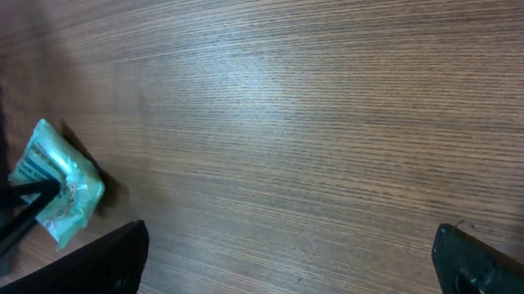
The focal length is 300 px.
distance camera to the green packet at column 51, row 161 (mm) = 310
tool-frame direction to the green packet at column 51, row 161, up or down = down
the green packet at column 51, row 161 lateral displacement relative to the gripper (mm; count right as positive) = -253
